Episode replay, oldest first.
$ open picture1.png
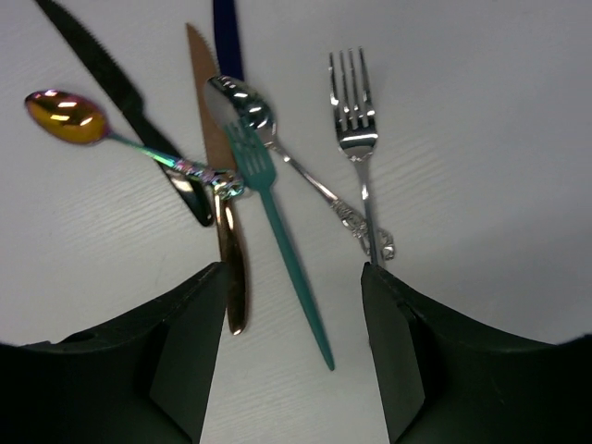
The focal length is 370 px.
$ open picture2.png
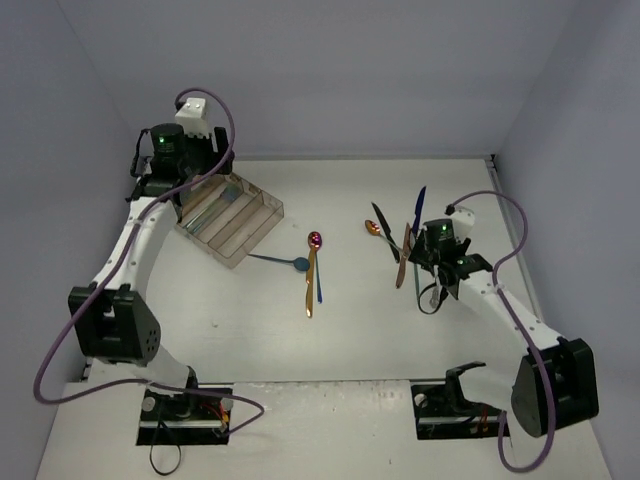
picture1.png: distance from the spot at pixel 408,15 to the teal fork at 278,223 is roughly 16cm
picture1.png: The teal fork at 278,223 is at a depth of 24cm.
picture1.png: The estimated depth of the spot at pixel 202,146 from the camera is 25cm.
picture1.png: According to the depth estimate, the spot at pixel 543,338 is 23cm from the camera.
